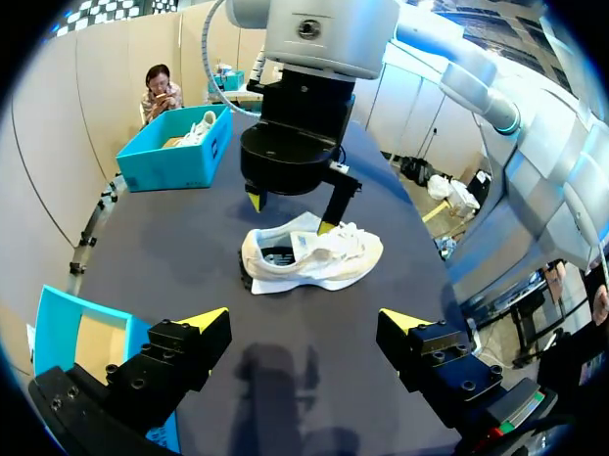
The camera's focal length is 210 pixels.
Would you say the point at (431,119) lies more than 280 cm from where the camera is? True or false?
false
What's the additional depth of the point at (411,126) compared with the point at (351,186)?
approx. 179.2 cm
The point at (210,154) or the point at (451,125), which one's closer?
the point at (210,154)
